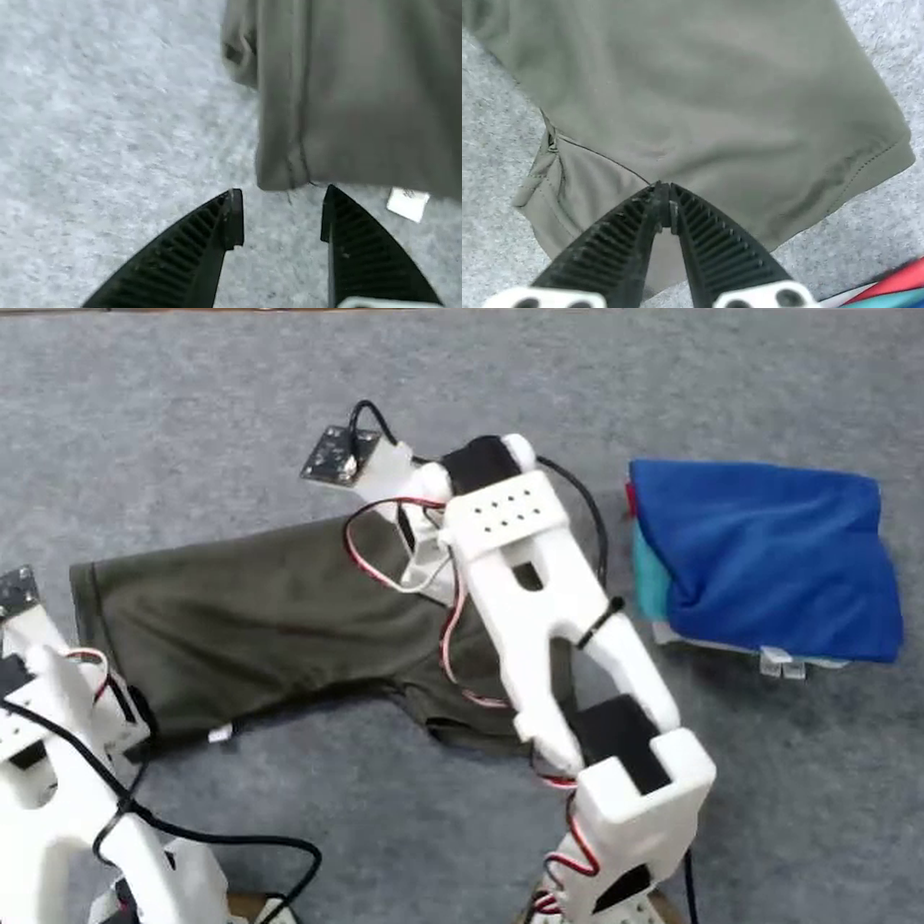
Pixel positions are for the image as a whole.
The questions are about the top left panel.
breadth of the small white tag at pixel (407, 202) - 1.7 cm
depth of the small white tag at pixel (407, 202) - 16.6 cm
